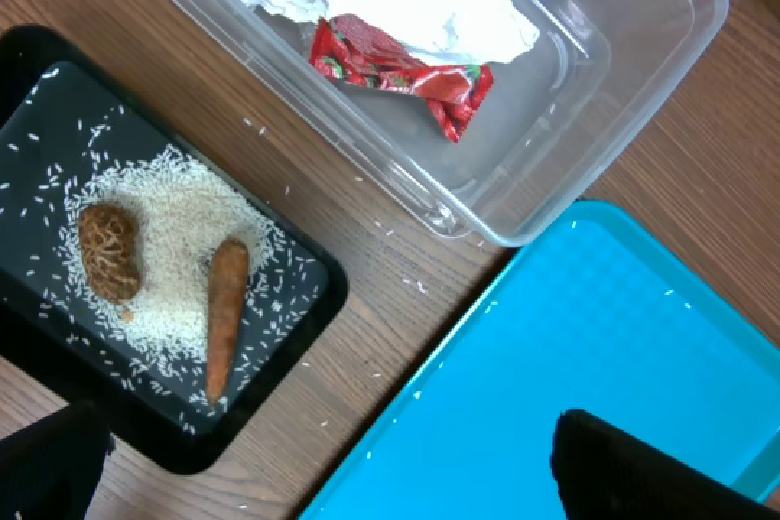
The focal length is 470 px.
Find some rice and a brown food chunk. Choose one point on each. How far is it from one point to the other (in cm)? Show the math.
Rice: pixel (189, 210), depth: about 33.5 cm
Brown food chunk: pixel (106, 223), depth: about 30.9 cm
Difference across the image: about 4.9 cm
Depth difference = 33.5 - 30.9 = 2.6 cm
Straight-line distance = sqrt(difference across the image^2 + depth difference^2) = sqrt(4.9^2 + 2.6^2) = 5.5 cm
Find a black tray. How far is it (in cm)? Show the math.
Position in the image: (35, 88)
Edge pixels: (20, 368), (191, 145)
Apparent size = sqrt((191 - 20)^2 + (368 - 145)^2) = 281 px
Real size: about 19.2 cm
Depth = focal length * real size / apparent size = 470 * 19.2 / 281 = 32.1 cm
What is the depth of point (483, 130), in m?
0.35
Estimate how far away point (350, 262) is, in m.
0.35
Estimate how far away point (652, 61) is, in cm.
27.2
